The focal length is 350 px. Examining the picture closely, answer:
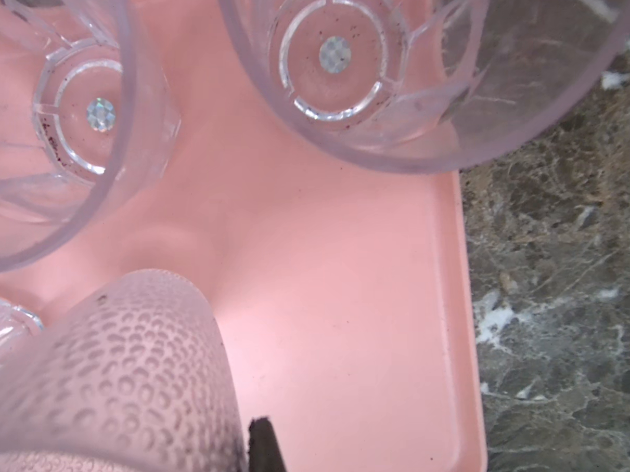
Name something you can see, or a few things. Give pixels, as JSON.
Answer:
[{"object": "frosted glass", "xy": [110, 392]}]

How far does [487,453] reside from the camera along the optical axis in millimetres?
194

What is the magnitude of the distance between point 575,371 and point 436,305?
0.276ft

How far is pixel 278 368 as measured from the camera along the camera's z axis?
180mm

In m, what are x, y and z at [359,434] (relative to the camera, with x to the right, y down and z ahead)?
(0.022, 0.099, 0.195)

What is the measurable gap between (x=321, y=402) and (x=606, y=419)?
0.497 feet

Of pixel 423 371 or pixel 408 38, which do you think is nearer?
pixel 408 38

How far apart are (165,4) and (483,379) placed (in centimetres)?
22.8

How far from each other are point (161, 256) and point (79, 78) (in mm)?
83

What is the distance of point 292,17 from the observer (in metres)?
0.15

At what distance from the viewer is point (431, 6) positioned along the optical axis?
0.15 meters

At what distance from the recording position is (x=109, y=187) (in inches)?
2.74

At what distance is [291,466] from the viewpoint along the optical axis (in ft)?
0.63

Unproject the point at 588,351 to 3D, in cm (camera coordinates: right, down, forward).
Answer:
(13.4, 5.5, 21.0)

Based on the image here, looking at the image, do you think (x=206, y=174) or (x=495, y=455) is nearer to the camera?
(x=206, y=174)

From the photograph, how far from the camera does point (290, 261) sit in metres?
0.17

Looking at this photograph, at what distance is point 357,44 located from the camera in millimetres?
155
